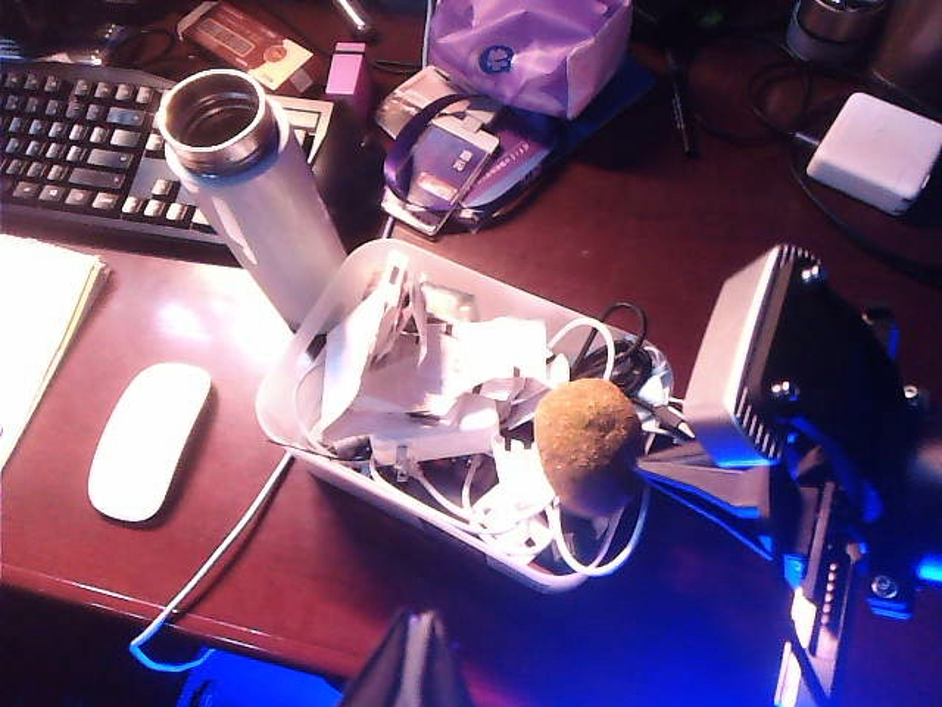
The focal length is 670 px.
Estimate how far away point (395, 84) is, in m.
0.611
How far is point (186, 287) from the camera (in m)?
0.536
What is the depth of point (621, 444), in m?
0.325
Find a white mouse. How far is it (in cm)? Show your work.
Position in the image: (152, 420)
Edges: (112, 516), (177, 362)
Size in the image = sqrt((177 - 112)^2 + (516 - 362)^2) = 167 px
Actual size ≈ 11.5 cm
Depth = focal length * actual size / size in the image = 670 * 11.5 / 167 = 46.1 cm
